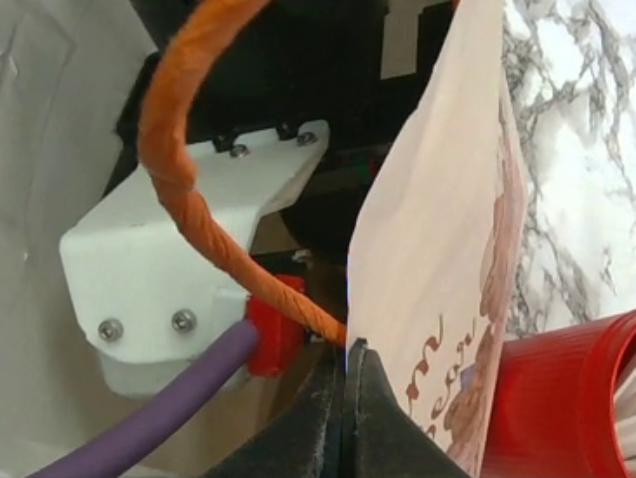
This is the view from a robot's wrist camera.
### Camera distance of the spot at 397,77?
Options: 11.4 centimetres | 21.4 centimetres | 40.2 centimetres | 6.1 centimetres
21.4 centimetres

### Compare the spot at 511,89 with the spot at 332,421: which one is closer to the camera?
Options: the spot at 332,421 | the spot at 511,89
the spot at 332,421

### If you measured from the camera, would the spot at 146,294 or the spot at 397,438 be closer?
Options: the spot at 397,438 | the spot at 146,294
the spot at 397,438

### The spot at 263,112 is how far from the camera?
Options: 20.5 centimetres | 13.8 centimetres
20.5 centimetres

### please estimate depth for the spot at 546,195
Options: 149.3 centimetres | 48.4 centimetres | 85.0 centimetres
48.4 centimetres

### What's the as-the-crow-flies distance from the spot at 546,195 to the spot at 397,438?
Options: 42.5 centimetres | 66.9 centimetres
42.5 centimetres

